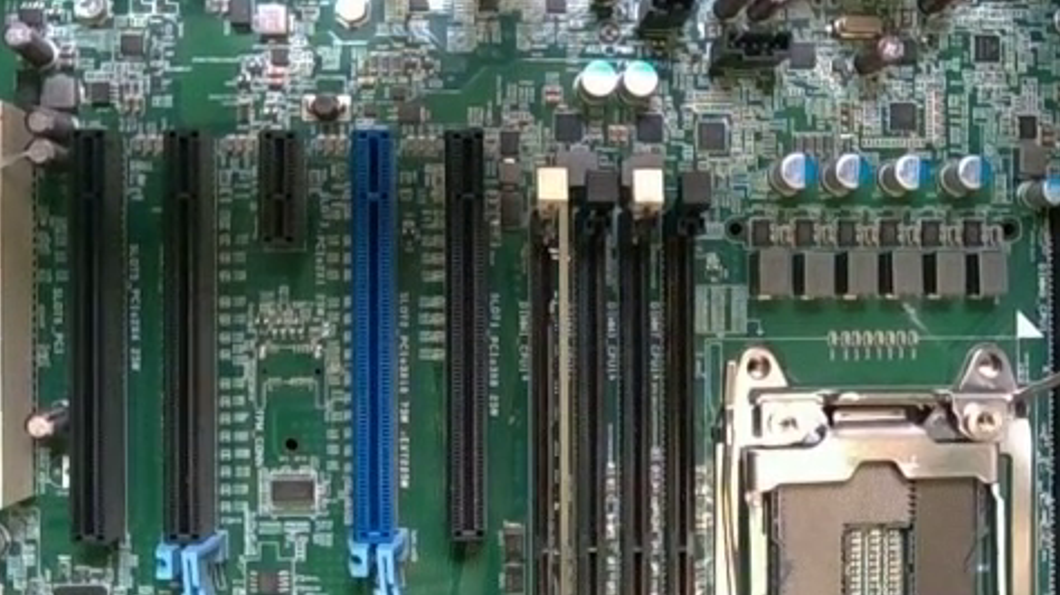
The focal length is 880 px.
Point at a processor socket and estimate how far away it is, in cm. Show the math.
Location: (875, 506)
Endpoints: (716, 566), (1033, 563)
Span in the image = √((1033 − 716)² + (566 − 563)²) = 317 px
Actual span ≈ 7.7 cm
Distance from the camera = focal length × actual span / span in the image = 880 × 7.7 / 317 = 21.4 cm
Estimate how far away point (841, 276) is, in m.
0.202
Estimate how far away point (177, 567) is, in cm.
18.8
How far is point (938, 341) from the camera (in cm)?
20.8
